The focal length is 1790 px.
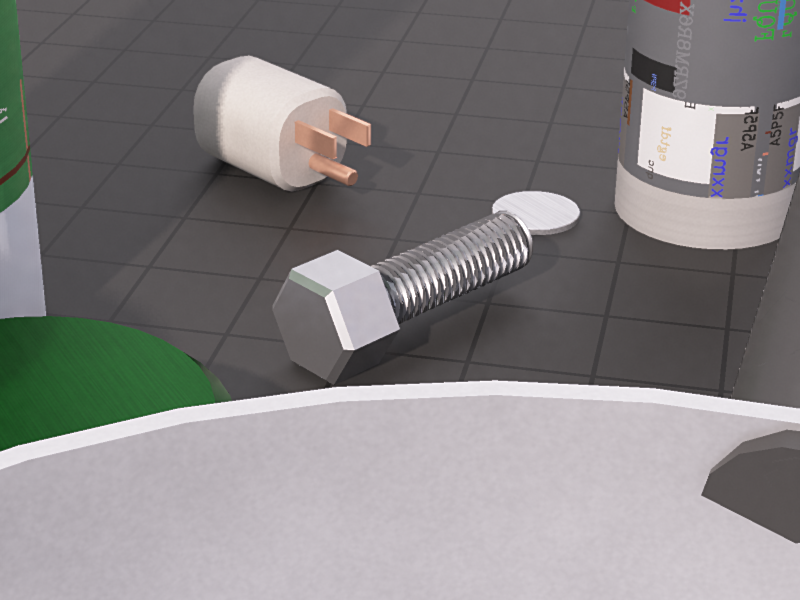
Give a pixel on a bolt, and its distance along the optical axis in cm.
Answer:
(368, 304), 41.1 cm

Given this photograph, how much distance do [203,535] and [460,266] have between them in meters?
0.24

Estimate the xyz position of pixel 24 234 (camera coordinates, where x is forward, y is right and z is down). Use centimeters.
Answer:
(41.7, -8.8, -1.5)

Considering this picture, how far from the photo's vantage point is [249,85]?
50.5 centimetres

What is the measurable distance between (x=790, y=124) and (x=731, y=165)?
0.062 feet

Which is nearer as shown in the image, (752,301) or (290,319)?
(290,319)

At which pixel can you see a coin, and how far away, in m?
(540, 211), 0.495 m

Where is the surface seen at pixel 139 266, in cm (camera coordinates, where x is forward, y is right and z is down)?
(46.9, -6.8, -0.9)

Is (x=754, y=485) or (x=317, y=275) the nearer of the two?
(x=754, y=485)

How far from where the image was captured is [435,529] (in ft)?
0.66

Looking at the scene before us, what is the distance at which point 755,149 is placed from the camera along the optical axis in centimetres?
46.7

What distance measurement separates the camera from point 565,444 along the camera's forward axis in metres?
0.20

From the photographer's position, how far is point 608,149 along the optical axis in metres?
0.54

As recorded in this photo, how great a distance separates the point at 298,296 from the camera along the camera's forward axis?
0.41 meters

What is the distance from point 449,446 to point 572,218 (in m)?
0.30

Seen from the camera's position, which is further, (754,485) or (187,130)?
(187,130)

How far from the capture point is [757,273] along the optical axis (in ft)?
1.54

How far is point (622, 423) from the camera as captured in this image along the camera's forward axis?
0.639ft
